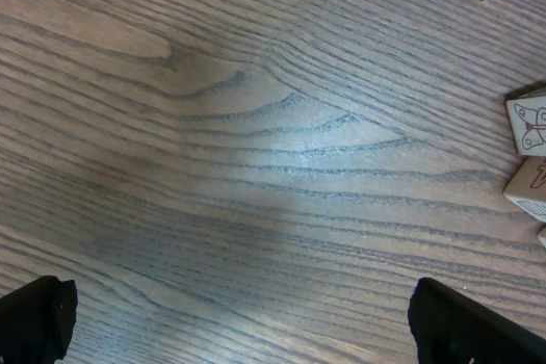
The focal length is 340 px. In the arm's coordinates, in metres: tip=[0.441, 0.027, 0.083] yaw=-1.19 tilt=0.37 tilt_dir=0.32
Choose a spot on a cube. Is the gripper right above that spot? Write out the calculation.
Cube: at (535, 109)
Going straight down, the gripper lands at: (224, 226)
Offset right in the picture ~ 0.150 m
Offset up in the picture ~ 0.062 m
Picture right, in the arm's axes = (cos(yaw), sin(yaw)) = (cos(-1.19), sin(-1.19)) = (0.372, -0.928)
Picture up, in the arm's axes = (-sin(yaw), cos(yaw)) = (0.928, 0.372)
Move = offset right * picture right + offset up * picture up = 0.150 * (0.372, -0.928) + 0.062 * (0.928, 0.372) = (0.113, -0.116) m
Goal = tip + move = (0.441, 0.027) + (0.113, -0.116) = (0.554, -0.089) m
Length of the move = sqrt(0.113**2 + (-0.116)**2) = 0.162 m
Lined up (within 0.02 m)? 0.162 >= 0.02, so no
